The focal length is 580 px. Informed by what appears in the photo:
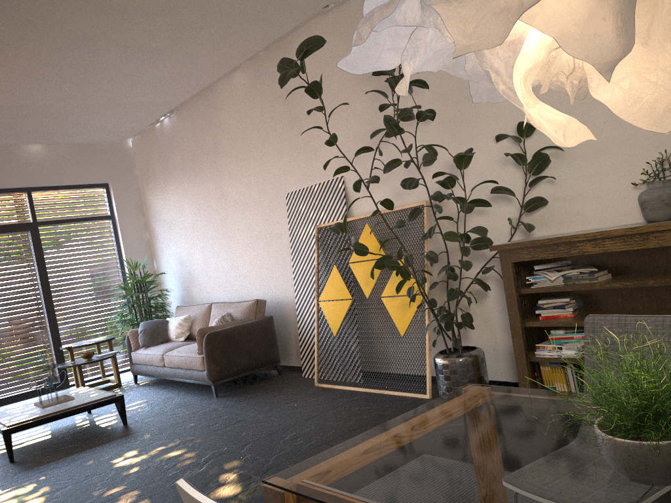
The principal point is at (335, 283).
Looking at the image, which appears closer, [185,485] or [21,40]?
[185,485]

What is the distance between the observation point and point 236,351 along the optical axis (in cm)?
624

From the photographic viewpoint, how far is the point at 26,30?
4.55 meters

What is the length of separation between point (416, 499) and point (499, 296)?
3.40 meters

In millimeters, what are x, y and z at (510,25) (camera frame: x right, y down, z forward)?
(302, -447, 1005)

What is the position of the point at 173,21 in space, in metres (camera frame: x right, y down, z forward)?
(-1.35, -2.18, 4.83)

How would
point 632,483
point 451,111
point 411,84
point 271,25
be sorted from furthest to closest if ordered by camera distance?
point 271,25
point 451,111
point 411,84
point 632,483

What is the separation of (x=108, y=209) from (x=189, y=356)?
12.2ft

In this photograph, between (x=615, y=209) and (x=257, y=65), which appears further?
(x=257, y=65)

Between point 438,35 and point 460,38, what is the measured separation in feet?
1.23

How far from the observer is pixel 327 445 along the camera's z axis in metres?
4.02

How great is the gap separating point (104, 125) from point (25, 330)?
10.1ft

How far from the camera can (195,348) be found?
657cm

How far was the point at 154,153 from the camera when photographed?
8.58m

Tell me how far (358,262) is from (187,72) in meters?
2.72

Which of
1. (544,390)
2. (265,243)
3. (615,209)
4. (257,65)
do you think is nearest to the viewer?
(544,390)

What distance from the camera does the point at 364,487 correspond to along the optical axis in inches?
58.5

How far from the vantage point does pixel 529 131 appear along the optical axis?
13.0 feet

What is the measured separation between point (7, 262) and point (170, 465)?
538 cm

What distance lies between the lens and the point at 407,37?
1.31 meters

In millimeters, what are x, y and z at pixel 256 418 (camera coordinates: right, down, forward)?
(-683, 1167, 5020)

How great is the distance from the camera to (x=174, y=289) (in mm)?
8830
